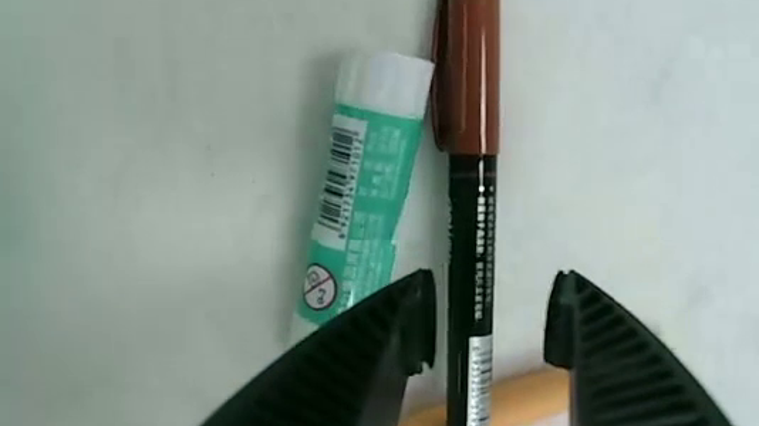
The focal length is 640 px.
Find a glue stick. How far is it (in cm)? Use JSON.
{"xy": [356, 203], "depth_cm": 13.8}
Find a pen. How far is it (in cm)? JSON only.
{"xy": [471, 179], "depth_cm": 14.3}
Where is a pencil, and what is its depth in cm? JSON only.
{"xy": [518, 401], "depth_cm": 16.2}
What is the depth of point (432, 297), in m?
0.140
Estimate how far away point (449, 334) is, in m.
0.150
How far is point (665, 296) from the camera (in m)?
0.172
